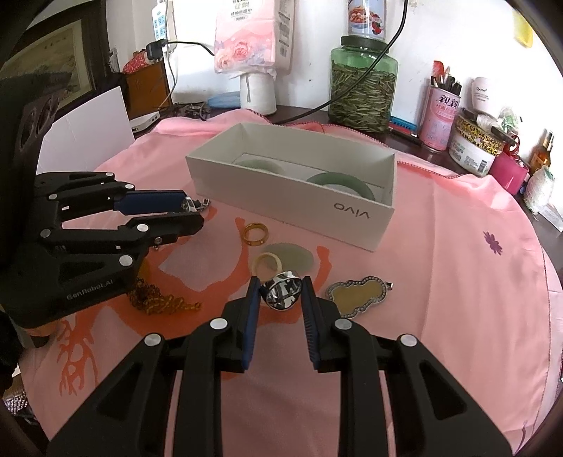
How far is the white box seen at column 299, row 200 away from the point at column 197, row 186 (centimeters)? 11 centimeters.
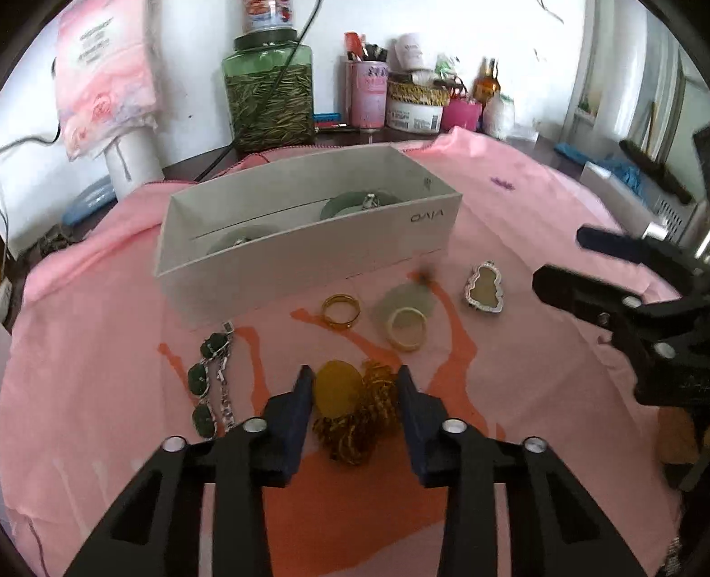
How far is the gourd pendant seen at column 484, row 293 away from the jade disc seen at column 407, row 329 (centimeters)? 6 centimeters.
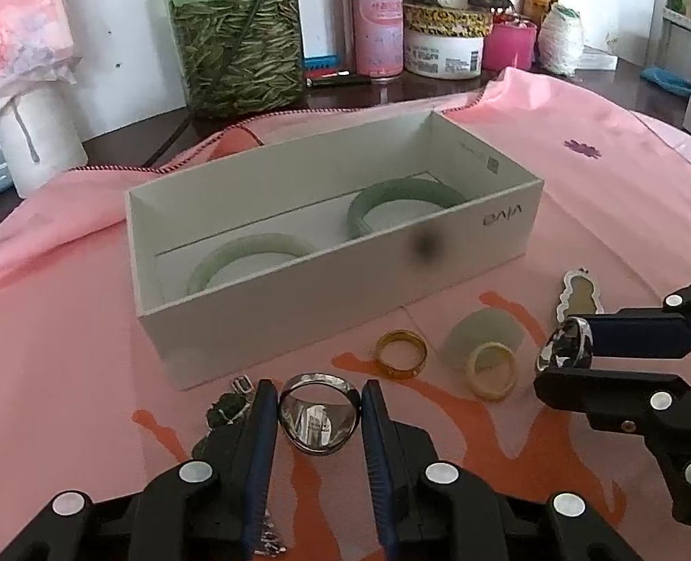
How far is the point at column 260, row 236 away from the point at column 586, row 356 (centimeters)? 16 centimeters.
